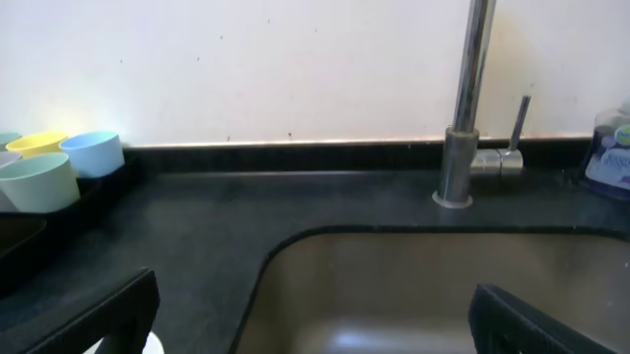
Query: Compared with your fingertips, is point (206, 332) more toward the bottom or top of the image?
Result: bottom
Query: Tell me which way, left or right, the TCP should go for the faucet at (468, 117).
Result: right
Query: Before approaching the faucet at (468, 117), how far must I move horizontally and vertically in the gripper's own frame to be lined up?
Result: 17 centimetres to the right, then 3 centimetres down
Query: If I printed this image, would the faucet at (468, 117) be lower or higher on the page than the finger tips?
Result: higher
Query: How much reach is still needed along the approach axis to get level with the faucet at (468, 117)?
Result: 29 centimetres
